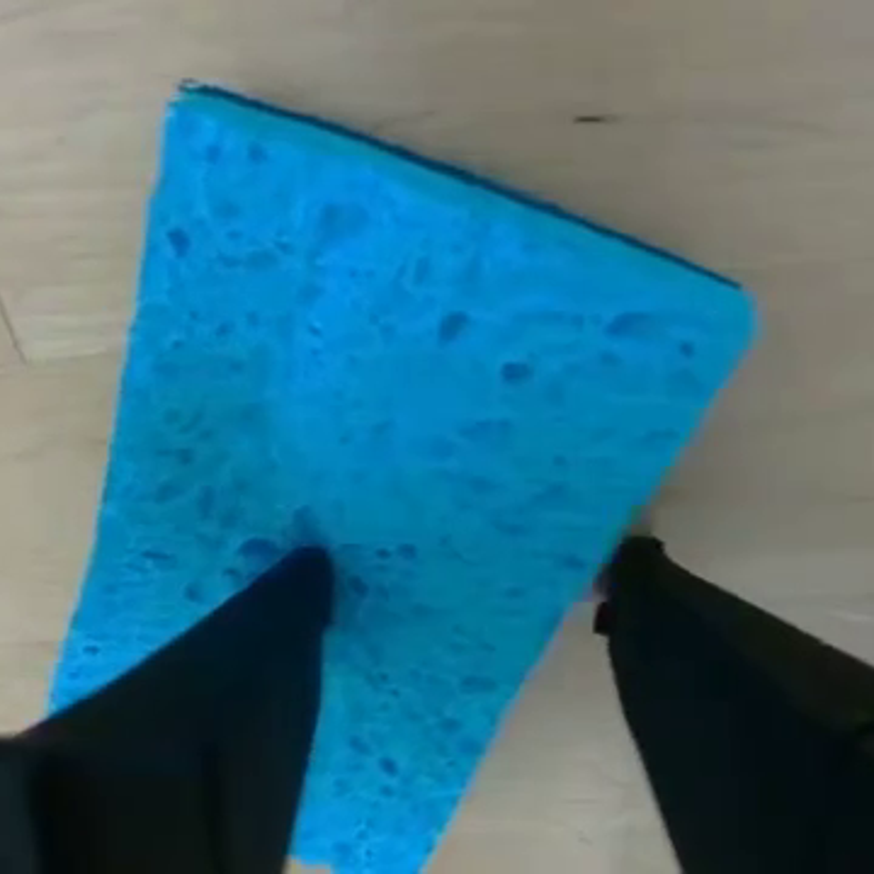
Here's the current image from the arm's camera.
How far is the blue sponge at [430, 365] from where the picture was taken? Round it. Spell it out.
Three inches.
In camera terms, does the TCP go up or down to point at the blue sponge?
Up.
